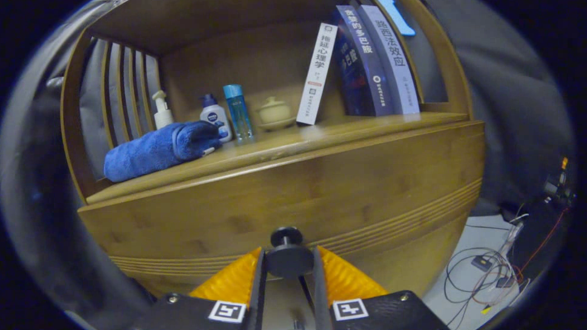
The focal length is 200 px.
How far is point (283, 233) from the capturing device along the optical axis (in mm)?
172

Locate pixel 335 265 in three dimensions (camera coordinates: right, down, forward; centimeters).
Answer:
(2.7, 7.2, 10.7)

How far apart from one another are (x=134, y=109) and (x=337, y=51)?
464 mm

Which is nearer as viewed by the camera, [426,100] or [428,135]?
[428,135]

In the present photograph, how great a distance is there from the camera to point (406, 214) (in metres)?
0.185

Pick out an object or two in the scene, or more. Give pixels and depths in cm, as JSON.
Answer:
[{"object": "blue towel", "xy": [159, 149], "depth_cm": 20.6}, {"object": "tabletop", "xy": [322, 135], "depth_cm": 18.7}, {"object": "drawer", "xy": [286, 193], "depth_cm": 16.7}]

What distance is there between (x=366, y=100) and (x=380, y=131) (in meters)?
0.178

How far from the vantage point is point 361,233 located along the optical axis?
18.5 centimetres

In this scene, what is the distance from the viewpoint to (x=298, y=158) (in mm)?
164

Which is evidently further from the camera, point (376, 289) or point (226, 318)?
point (376, 289)

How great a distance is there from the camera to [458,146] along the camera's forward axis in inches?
7.18

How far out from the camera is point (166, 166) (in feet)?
0.711

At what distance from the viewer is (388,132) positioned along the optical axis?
0.569 feet

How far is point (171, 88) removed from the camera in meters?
0.444

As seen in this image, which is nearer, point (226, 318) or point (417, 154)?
point (226, 318)

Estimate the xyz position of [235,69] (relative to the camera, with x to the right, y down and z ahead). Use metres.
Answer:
(-0.151, -0.296, 0.458)

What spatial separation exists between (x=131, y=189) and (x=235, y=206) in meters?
0.124

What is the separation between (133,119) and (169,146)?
8.67 inches
